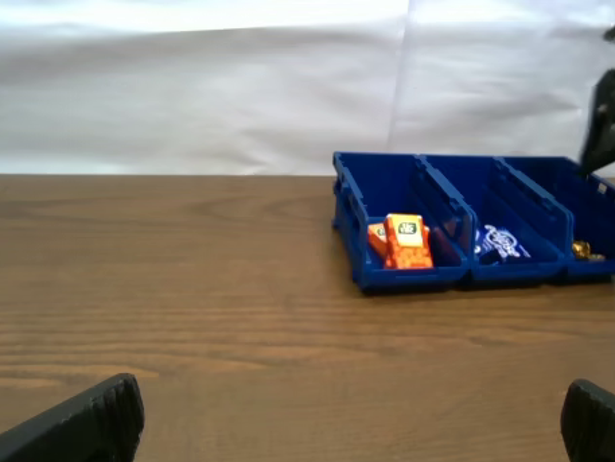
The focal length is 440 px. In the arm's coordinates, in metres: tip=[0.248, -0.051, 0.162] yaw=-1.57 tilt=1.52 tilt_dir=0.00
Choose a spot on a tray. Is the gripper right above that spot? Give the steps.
Tray: pixel (420, 275)
Where the gripper would land: below the image
Gap right in the image ≈ 0.064 m
Gap up in the image ≈ 0.260 m
Image right, in the arm's axes = (cos(yaw), sin(yaw)) = (cos(-1.57), sin(-1.57)) = (0.001, -1.000)
Image up, in the arm's axes = (-sin(yaw), cos(yaw)) = (1.000, 0.001)
Move = gap right × image right + gap up × image up = 0.064 × (0.001, -1.000) + 0.260 × (1.000, 0.001) = (0.260, -0.064) m
Goal = tip + move = (0.248, -0.051) + (0.260, -0.064) = (0.508, -0.115) m
Length of the move = √(0.260² + (-0.064)²) = 0.268 m
Lined up (within 0.02 m)? 0.268 ≥ 0.02, so no
